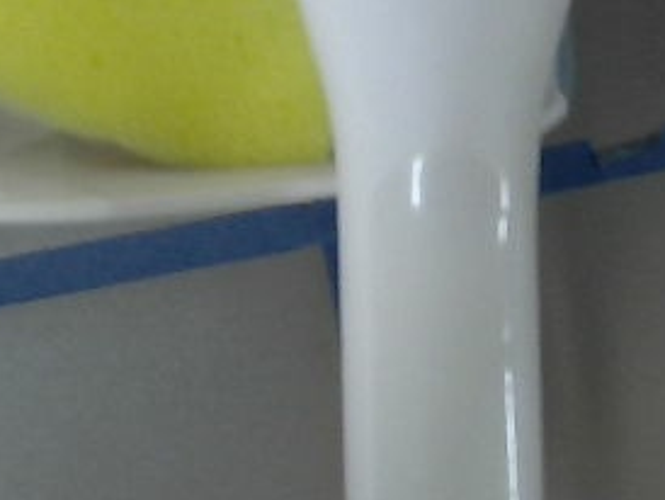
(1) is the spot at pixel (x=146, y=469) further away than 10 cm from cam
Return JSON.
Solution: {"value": true}
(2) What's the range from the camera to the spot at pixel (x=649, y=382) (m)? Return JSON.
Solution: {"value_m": 0.250}
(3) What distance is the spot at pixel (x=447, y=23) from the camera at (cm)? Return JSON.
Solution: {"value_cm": 13.1}
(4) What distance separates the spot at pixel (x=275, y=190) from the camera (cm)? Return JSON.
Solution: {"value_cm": 18.7}
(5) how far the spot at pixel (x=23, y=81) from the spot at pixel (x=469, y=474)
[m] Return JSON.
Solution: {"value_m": 0.106}
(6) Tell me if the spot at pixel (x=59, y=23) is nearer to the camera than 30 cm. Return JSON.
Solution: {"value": true}
